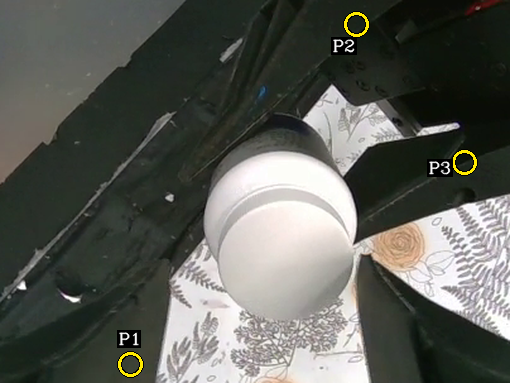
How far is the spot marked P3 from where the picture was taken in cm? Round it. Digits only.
16
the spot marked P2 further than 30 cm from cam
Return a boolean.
false
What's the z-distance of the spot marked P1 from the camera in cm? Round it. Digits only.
11
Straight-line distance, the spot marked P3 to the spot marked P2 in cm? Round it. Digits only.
6
